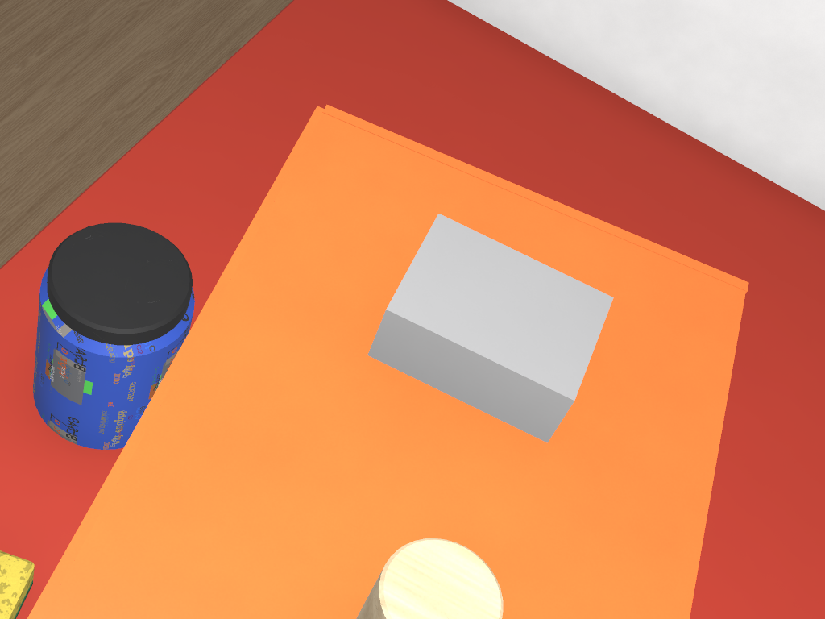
<question>What's the 3D distance the block located at (x=492, y=328) to the jar located at (x=108, y=330), in inches?</question>
<answer>12.4 inches.</answer>
<question>If I'm looking through this camera, how far away is the jar located at (x=108, y=330), in inches?</question>
<answer>28.7 inches.</answer>
<question>distance from camera to the block located at (x=492, y=328), in inches?</question>
<answer>19.1 inches.</answer>
<question>From the camera, how far is point (x=583, y=198), in inches?</question>
<answer>42.8 inches.</answer>
<question>How far back from the lens is point (x=55, y=320), in inches?</question>
<answer>29.2 inches.</answer>
<question>Point (x=445, y=315) — depth, in inches?</question>
<answer>19.0 inches.</answer>
